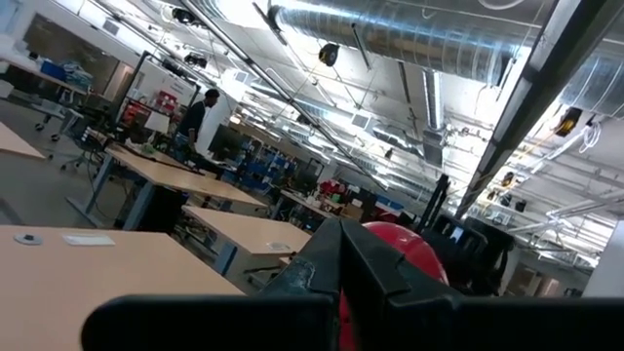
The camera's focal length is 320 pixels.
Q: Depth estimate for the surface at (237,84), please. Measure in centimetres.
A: 573.5 cm.
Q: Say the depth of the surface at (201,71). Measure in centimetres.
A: 565.7 cm.
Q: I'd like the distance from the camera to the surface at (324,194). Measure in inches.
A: 211.9 in.
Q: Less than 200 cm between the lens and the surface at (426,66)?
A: No.
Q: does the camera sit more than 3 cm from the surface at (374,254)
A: Yes.
